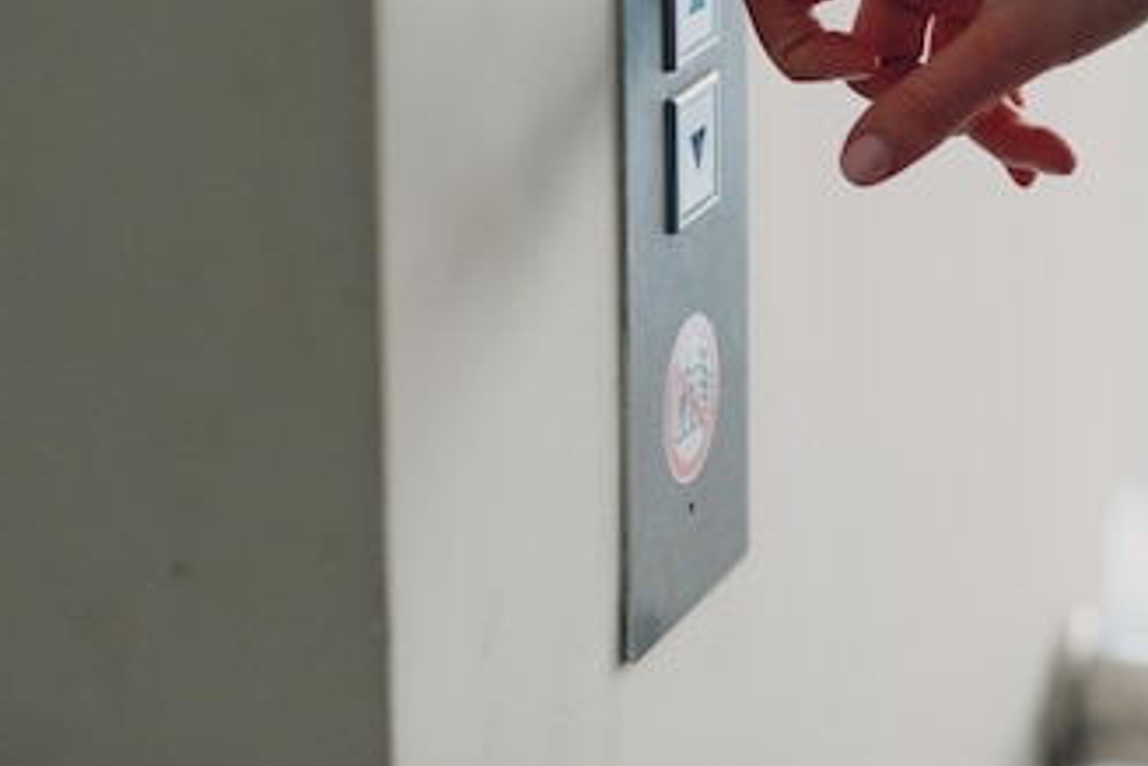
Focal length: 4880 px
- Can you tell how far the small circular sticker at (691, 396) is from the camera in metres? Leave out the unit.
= 1.2
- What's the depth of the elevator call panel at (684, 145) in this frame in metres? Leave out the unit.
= 1.2
